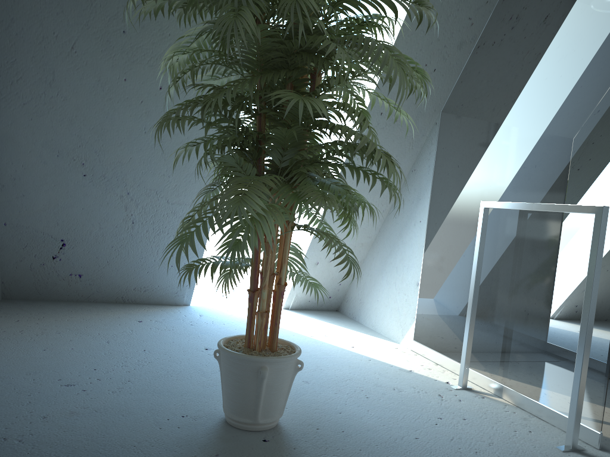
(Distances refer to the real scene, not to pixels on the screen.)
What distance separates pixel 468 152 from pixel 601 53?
0.80 m

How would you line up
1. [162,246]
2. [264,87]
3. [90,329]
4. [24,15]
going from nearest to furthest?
[264,87] < [24,15] < [90,329] < [162,246]

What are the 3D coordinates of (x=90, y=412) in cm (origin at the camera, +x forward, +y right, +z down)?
(172, -70, 60)

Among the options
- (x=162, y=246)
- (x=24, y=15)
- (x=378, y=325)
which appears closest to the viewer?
(x=24, y=15)

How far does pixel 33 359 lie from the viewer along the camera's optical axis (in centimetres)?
217

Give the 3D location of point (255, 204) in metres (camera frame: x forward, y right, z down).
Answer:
(1.30, -0.12, -0.06)

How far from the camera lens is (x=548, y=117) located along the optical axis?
2235 millimetres

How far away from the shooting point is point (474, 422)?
6.61 ft

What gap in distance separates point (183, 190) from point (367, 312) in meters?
1.47

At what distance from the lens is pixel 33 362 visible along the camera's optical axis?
2135mm

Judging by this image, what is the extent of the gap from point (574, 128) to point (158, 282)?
248cm

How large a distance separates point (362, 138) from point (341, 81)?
0.23 metres

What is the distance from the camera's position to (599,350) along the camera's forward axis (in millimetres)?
1916

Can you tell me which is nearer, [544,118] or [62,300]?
[544,118]

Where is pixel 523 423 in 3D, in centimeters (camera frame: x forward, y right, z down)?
(206, 85, 76)

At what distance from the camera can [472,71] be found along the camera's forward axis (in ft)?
8.99

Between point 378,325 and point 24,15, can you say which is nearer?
point 24,15

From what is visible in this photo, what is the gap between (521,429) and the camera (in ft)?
6.53

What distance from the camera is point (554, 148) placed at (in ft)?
7.19

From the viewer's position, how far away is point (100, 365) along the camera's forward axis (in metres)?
2.19

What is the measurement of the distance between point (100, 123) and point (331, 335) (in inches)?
68.2

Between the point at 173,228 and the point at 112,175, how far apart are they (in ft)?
1.62

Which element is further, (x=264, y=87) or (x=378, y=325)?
(x=378, y=325)
